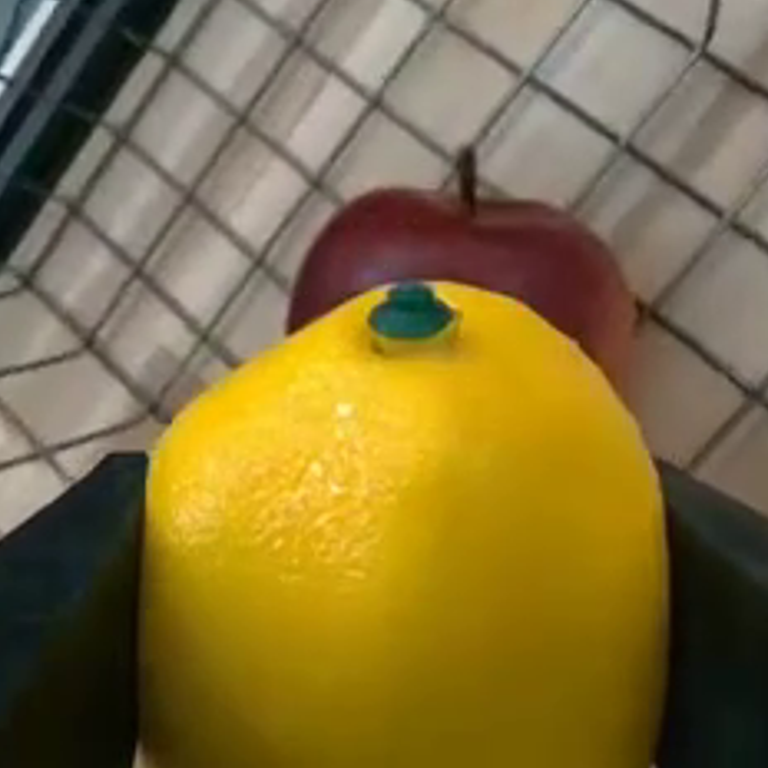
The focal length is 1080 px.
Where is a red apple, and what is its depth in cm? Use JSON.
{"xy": [518, 249], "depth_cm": 19.7}
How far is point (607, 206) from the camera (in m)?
0.247
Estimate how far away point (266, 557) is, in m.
0.084
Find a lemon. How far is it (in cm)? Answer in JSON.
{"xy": [405, 571], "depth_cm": 8.1}
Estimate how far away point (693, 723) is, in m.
0.085
